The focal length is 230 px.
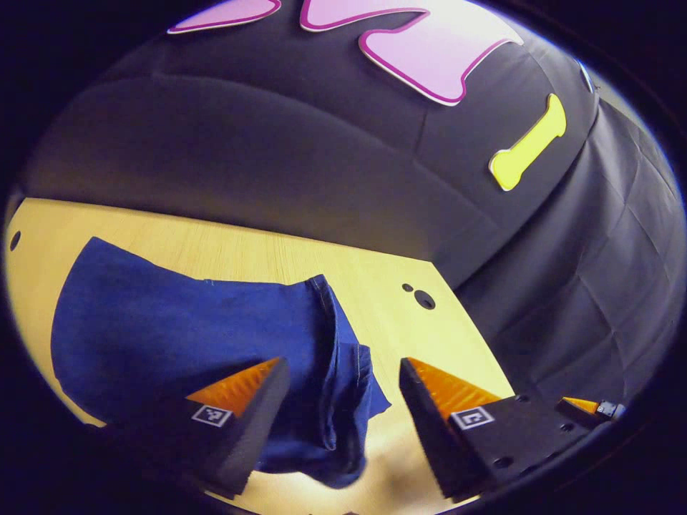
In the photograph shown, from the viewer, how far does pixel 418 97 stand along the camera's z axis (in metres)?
0.182

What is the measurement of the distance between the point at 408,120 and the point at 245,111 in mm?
180

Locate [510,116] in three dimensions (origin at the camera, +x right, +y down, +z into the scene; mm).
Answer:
(237, -230, 198)

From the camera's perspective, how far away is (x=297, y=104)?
17.8 centimetres

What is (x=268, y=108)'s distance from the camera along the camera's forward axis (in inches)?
6.91

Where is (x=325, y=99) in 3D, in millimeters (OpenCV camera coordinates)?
(-18, -181, 177)

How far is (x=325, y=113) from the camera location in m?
0.195

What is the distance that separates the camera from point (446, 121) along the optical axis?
213 millimetres

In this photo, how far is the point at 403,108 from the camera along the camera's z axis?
0.197 metres

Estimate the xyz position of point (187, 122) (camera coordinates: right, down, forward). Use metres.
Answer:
(-0.164, -0.161, 0.156)

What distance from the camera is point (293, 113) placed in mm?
188

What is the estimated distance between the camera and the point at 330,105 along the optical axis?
18.6 centimetres

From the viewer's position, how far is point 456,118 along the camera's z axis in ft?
0.684
